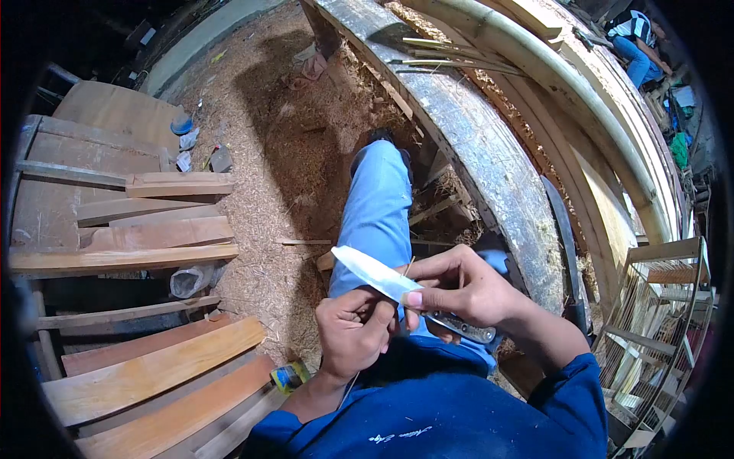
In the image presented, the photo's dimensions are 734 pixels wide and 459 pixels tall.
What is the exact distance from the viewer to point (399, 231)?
421mm

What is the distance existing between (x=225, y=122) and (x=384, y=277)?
143.7 cm

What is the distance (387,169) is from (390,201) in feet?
0.19

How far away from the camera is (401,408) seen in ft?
0.84

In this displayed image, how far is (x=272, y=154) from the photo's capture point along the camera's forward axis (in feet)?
3.33

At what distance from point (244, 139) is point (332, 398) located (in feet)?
4.06

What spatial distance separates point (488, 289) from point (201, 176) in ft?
3.87

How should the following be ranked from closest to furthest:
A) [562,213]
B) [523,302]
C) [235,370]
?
[523,302]
[562,213]
[235,370]

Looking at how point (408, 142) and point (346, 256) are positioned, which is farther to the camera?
point (408, 142)

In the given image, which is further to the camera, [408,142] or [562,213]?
[408,142]

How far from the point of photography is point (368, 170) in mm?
421

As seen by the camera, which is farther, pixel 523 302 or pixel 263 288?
pixel 263 288

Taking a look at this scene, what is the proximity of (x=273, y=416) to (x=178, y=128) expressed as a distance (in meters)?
1.85

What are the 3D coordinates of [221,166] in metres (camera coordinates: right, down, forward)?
(-0.745, -0.336, 0.990)

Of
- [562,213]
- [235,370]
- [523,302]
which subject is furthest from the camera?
[235,370]

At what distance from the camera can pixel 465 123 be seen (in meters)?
0.35

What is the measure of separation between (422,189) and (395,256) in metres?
0.49

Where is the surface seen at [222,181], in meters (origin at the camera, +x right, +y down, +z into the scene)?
(-0.703, -0.247, 0.959)

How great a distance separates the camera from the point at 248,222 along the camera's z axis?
95.7 centimetres

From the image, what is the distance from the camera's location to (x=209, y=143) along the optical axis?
110.4cm

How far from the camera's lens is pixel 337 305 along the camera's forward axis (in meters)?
0.22

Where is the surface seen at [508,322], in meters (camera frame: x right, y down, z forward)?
(0.156, 0.100, 0.213)

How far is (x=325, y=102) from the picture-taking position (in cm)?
101.9
